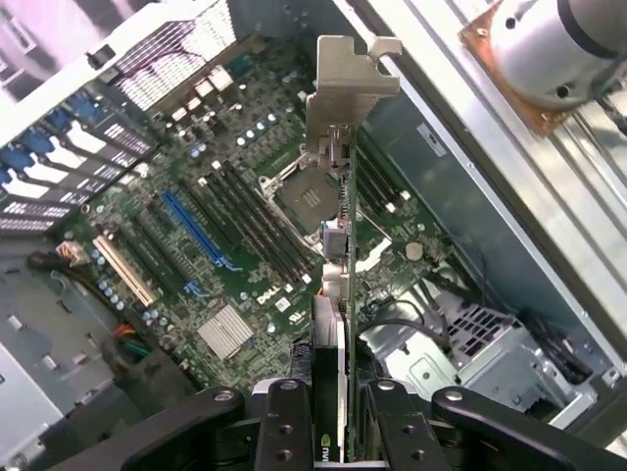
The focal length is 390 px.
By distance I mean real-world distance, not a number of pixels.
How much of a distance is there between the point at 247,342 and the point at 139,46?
0.938 ft

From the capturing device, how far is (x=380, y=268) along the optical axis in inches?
16.41

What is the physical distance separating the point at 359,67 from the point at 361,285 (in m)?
0.317

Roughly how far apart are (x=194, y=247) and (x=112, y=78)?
0.183 m

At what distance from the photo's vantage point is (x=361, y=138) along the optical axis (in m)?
0.414

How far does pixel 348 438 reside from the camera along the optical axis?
124 mm

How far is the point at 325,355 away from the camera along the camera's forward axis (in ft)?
0.423

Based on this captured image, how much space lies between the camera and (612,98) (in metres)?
0.466

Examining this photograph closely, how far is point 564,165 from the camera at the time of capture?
0.456m

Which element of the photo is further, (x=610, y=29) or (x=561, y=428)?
(x=610, y=29)

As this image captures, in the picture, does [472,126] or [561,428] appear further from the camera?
[472,126]

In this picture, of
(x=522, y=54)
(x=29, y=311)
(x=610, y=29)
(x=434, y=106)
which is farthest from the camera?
(x=522, y=54)

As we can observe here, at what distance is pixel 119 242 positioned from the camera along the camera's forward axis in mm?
400

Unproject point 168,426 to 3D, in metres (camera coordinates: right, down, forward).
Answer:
(-0.032, 0.041, 0.084)

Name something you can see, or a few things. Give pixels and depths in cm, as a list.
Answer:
- silver bracket [350,88]: 11.7 cm

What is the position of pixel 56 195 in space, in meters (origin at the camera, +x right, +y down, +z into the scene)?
(-0.230, -0.040, 0.343)

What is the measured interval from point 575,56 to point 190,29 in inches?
14.04

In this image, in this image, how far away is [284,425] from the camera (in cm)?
8.4
